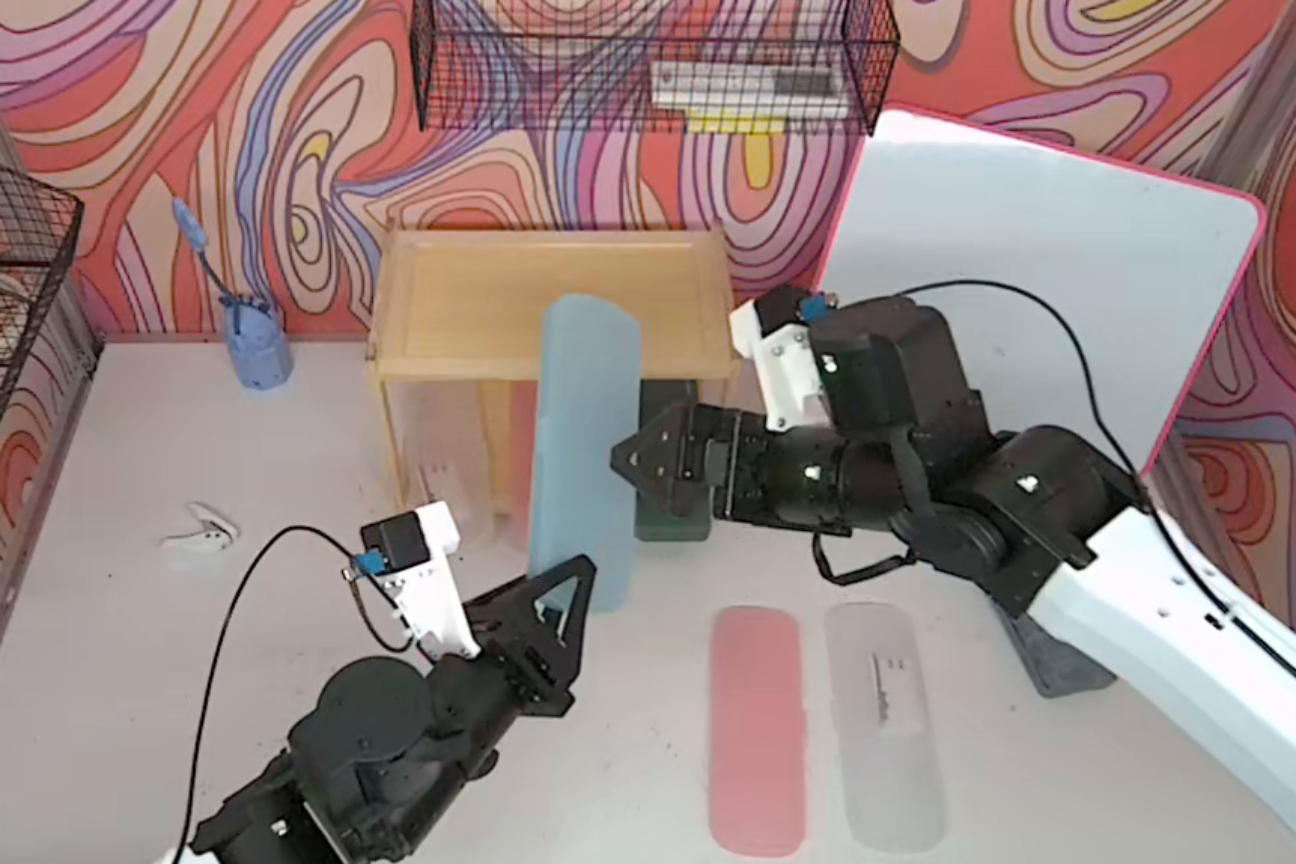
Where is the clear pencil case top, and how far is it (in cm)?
(888, 751), 92.4 cm
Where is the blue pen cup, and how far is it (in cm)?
(259, 333), 113.0 cm
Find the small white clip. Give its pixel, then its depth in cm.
(205, 545), 104.1 cm
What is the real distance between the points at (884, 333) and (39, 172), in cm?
89.6
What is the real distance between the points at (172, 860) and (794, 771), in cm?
53.5
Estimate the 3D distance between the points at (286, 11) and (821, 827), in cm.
83.2
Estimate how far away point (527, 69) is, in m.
1.03
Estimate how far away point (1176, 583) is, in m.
0.48
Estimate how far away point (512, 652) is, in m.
0.61
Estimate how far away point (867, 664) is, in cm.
95.6
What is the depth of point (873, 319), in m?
0.56
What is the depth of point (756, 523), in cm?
64.5
